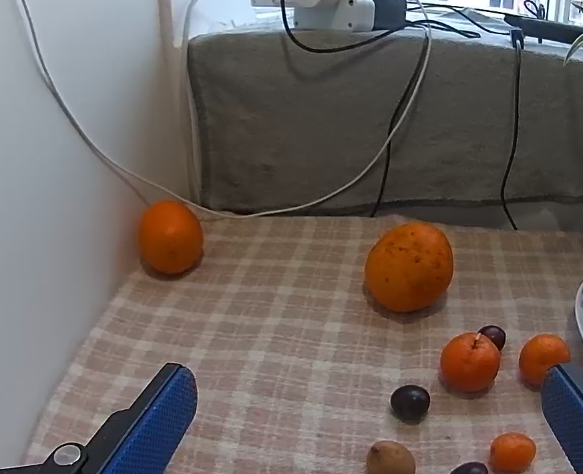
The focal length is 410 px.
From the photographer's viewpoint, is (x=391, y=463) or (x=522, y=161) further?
(x=522, y=161)

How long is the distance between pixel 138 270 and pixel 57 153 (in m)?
0.149

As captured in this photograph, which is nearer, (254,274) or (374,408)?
(374,408)

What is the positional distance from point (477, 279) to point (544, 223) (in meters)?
0.159

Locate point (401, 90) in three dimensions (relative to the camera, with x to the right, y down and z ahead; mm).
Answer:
(104, -146, 377)

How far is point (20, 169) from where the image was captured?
0.244 metres

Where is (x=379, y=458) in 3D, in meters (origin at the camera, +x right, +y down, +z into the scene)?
(0.044, 0.121, 0.197)

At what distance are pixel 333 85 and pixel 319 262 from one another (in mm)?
177

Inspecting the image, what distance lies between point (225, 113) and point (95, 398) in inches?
12.31

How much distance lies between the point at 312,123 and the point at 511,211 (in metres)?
0.244

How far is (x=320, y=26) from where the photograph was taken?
394 mm

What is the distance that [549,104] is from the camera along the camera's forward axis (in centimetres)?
34.3

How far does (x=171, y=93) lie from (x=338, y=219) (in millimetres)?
235

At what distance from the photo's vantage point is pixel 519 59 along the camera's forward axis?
12.95 inches

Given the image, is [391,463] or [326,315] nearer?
[391,463]

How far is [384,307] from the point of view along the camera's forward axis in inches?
12.55

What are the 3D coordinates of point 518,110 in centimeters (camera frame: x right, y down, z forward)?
(22.5, -13.2, 35.6)

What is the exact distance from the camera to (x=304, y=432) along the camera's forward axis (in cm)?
23.5

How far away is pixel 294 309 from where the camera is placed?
333 millimetres

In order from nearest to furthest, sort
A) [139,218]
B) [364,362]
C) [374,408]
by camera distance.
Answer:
[374,408] → [364,362] → [139,218]

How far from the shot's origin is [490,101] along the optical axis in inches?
14.19

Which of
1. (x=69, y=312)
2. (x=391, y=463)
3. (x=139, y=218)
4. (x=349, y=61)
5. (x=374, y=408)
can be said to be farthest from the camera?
(x=139, y=218)

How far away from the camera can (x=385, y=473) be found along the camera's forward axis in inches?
7.54
